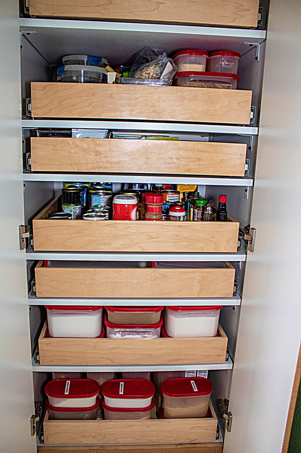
What's the overall length of the plywood drawer box located at [140, 102], in feet?

1.9

Can you tell how far the white plastic container located at [206, 80] is from the camera, in feet?

5.2

Determine whether the spice jar located at [154, 207] is narrower than 0.2 feet. Reply YES or NO.

YES.

What is the maximum extent of the red plastic lid located at [206, 74], in feet?

0.6

Camera-to-food container with brown contents located at [134, 315] range, in feet?

5.5

So how far away from us is the plywood drawer box located at [140, 102] in this picture, in feet?

5.0

